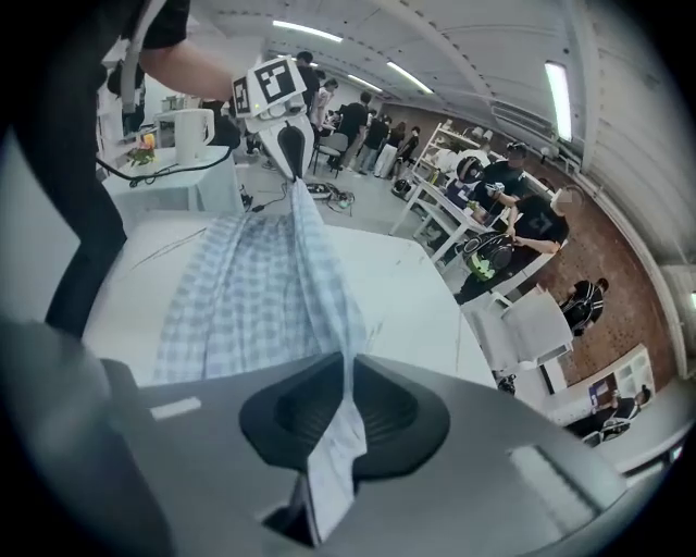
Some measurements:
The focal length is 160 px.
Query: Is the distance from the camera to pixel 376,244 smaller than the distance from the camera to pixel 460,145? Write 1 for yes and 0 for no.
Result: 1
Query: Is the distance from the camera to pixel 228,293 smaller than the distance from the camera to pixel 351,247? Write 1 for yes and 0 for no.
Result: 1
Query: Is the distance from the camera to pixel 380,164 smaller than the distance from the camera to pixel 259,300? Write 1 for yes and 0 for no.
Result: 0
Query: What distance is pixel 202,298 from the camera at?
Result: Looks like 6.6 in.
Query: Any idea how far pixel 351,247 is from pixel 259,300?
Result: 8.4 in
